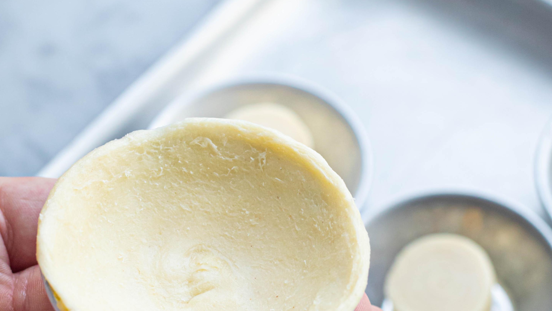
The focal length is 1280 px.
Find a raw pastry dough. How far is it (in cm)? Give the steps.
Pixel: (203, 251)
Edge pixels: (37, 251), (368, 248)
Size in pixels = √((368 - 37)² + (251 - 248)²) = 331 px
Actual size ≈ 7.8 cm
Depth = focal length · actual size / size in pixels = 1280 · 7.8 / 331 = 30.2 cm
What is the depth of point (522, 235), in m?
0.42
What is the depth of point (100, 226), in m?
0.30
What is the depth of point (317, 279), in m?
0.29
